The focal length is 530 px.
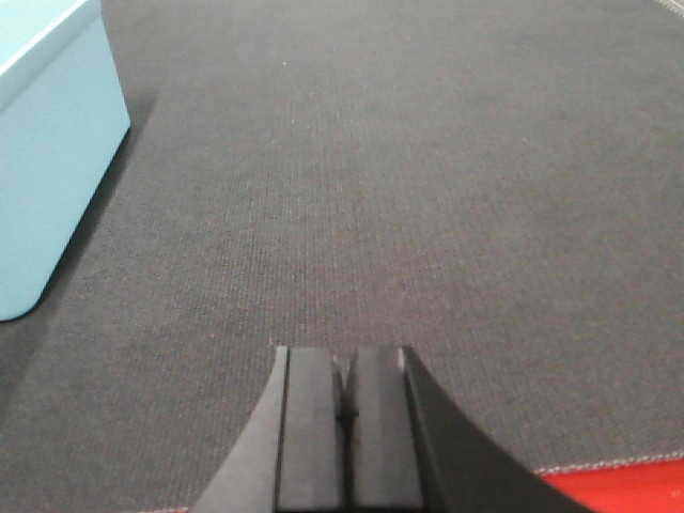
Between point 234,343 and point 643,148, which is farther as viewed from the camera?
point 643,148

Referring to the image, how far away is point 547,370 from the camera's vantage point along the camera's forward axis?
9.13 inches

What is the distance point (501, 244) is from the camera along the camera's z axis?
0.960ft

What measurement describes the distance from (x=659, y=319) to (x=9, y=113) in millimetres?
321

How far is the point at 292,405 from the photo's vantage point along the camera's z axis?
92 millimetres

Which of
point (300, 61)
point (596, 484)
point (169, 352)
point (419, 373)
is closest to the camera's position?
point (419, 373)

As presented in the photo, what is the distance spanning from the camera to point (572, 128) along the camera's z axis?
376 mm

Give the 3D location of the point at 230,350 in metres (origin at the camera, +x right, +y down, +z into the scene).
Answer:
(-0.053, 0.053, 0.253)

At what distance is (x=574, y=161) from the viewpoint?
345 mm

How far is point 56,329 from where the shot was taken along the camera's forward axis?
27.4 cm

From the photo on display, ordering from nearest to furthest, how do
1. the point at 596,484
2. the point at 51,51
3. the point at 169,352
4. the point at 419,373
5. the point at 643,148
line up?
the point at 419,373
the point at 596,484
the point at 169,352
the point at 51,51
the point at 643,148

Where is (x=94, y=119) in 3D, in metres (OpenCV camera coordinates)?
(-0.164, -0.080, 0.352)

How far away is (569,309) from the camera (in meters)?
0.256

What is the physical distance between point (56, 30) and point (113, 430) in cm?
22.2

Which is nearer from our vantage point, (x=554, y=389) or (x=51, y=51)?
(x=554, y=389)

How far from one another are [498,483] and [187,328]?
0.218 m

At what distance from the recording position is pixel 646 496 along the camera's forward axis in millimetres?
207

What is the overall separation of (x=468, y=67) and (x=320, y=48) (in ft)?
0.509

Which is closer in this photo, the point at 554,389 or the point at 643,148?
the point at 554,389

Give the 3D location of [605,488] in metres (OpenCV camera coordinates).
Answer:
(0.103, 0.097, 0.208)

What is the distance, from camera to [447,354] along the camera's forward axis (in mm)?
242

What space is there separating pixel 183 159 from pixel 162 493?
9.81 inches

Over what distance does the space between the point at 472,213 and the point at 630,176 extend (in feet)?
0.338
